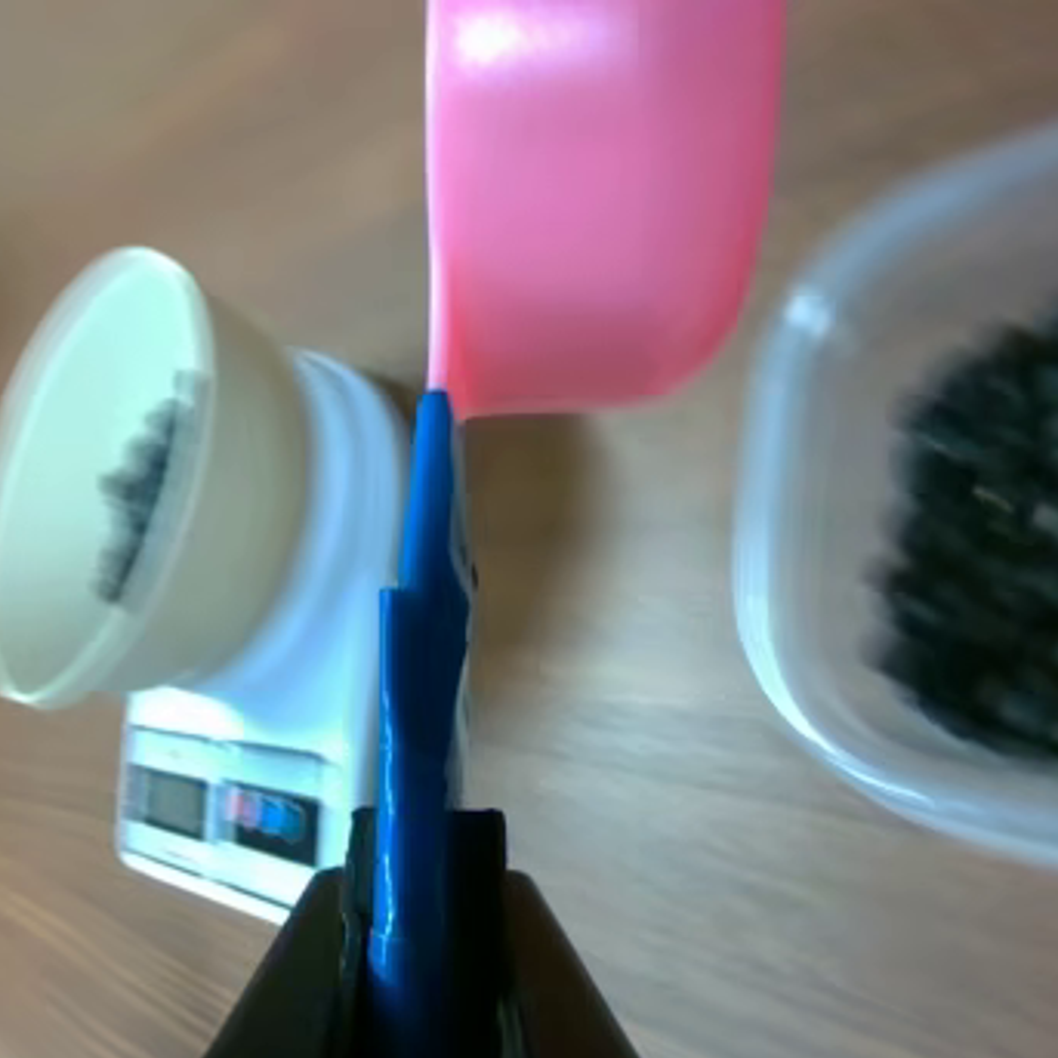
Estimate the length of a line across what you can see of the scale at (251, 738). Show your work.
Actual size ≈ 20.5 cm
Edge pixels: (184, 887), (403, 424)
Size in the image = √((403 − 184)² + (887 − 424)²) = 512 px
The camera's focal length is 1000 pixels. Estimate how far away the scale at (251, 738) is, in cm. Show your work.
Depth = focal length × actual size / size in the image = 1000 × 20.5 / 512 = 40.0 cm
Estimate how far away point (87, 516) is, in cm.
43.4
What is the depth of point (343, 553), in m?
0.35
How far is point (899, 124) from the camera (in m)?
0.27
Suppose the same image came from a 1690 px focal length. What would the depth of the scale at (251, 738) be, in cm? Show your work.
Depth = focal length × actual size / size in the image = 1690 × 20.5 / 512 = 67.7 cm
